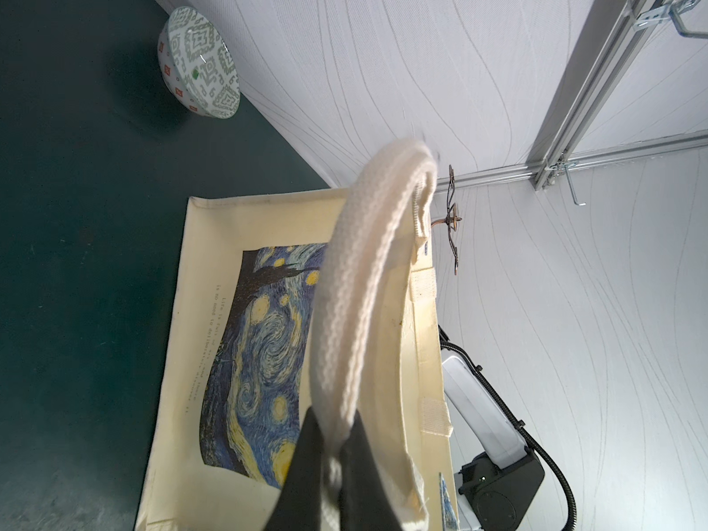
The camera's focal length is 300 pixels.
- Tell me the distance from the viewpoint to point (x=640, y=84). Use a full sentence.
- From the viewpoint of this photo, point (x=640, y=84) is 58.2 centimetres away.
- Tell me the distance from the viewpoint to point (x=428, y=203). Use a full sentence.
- From the viewpoint of this photo, point (x=428, y=203) is 12.2 centimetres away.
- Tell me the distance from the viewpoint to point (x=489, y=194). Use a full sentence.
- From the viewpoint of this photo, point (x=489, y=194) is 91.5 centimetres away.
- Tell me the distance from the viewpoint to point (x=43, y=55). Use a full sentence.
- From the viewpoint of this photo, point (x=43, y=55) is 23.7 centimetres away.
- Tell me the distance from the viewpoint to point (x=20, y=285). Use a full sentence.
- From the viewpoint of this photo, point (x=20, y=285) is 21.3 centimetres away.
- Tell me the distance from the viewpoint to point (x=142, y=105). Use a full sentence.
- From the viewpoint of this photo, point (x=142, y=105) is 32.3 centimetres away.
